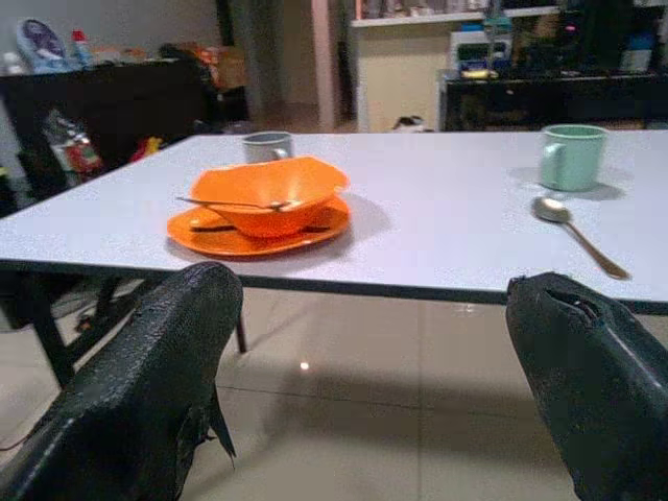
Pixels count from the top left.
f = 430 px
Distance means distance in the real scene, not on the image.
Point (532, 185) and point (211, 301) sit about 644 mm from each other.
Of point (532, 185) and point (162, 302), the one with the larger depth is point (532, 185).
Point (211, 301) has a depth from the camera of 83 mm.
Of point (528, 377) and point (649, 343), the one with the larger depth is point (528, 377).
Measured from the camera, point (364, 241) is 504 mm away.
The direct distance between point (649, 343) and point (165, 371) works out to 75 mm.
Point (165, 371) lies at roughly 65 mm from the camera.
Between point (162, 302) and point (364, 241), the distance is 434 mm.
